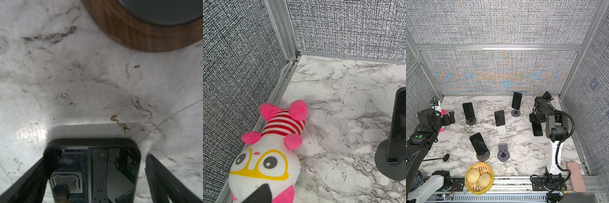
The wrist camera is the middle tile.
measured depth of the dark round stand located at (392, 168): 329 mm
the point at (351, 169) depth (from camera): 355 mm
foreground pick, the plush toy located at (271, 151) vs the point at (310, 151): The plush toy located at (271, 151)
